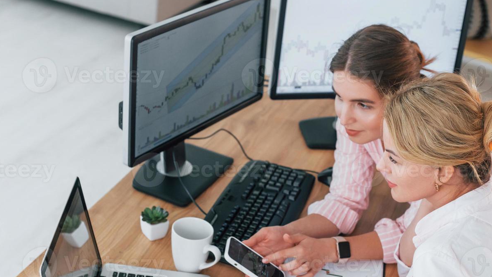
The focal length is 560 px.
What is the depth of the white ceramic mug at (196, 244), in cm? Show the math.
Edges: (196, 217), (196, 273)
Actual span: about 11.7 cm
Apparent span = 273 - 217 = 56 px
Distance = focal length * actual span / apparent span = 560 * 11.7 / 56 = 117.0 cm
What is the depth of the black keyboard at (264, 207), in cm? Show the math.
Edges: (210, 223), (310, 173)
Actual span: about 28.5 cm
Apparent span = sqrt((310 - 210)^2 + (223 - 173)^2) = 112 px
Distance = focal length * actual span / apparent span = 560 * 28.5 / 112 = 142.5 cm
